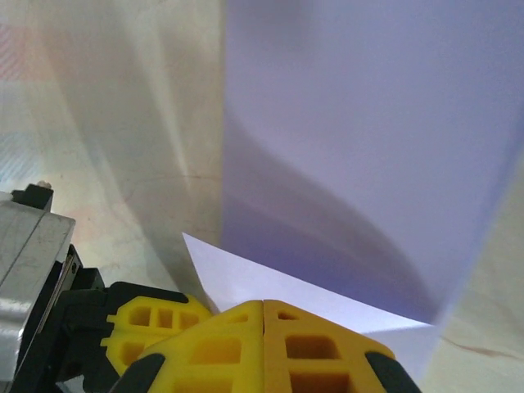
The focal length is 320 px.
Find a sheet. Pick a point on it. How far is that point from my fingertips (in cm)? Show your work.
Where the fingertips would meet: pixel (263, 319), depth ≈ 9.3 cm
Sheet: pixel (360, 123), depth ≈ 9.5 cm
Forward = object depth − fingertip depth = 9.5 − 9.3 = 0.2 cm
Right of the fingertips ≈ 2.9 cm
Down from the fingertips ≈ -5.7 cm
Distance = √(forward² + right² + down²) = √(0.2² + 2.9² + (-5.7)²) = 6.4 cm
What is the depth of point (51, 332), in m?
0.134
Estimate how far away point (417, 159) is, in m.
0.087
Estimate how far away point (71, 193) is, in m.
0.295
